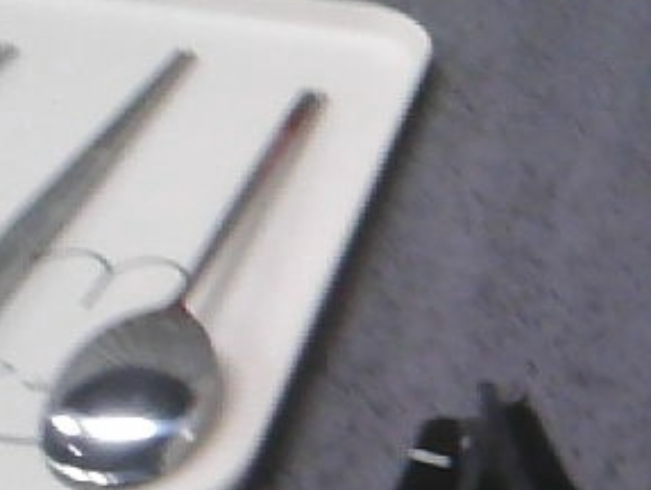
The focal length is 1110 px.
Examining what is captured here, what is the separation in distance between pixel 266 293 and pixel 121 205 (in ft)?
0.200

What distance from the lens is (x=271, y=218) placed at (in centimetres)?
33.4

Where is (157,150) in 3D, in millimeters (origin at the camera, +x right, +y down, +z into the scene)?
(-53, -30, 364)

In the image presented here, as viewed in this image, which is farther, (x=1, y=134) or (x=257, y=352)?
(x=1, y=134)

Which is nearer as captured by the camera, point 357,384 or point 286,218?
point 357,384

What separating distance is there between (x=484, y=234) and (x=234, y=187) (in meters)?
0.078

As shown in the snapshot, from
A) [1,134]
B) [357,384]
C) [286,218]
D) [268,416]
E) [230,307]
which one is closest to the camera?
[268,416]

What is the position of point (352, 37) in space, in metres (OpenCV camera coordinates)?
(0.010, -0.079, 0.424)

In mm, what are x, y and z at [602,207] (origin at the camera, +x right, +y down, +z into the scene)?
(85, -11, 339)

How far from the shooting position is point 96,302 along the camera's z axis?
0.305m

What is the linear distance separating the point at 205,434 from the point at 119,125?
0.142 metres

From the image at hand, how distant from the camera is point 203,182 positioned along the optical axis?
1.146ft

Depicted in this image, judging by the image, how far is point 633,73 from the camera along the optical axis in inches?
16.15

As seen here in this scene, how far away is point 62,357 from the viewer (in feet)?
0.946

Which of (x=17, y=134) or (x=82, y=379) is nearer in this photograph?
(x=82, y=379)

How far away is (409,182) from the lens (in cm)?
35.1

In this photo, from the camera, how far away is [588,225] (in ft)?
1.086

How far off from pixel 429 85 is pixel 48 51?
137 mm

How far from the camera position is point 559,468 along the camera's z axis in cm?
9.9

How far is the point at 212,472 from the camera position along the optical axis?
254 mm

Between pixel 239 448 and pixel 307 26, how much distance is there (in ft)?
0.734

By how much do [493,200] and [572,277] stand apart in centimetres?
4.3

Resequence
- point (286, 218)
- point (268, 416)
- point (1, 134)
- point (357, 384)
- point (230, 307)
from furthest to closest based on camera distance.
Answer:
point (1, 134), point (286, 218), point (230, 307), point (357, 384), point (268, 416)
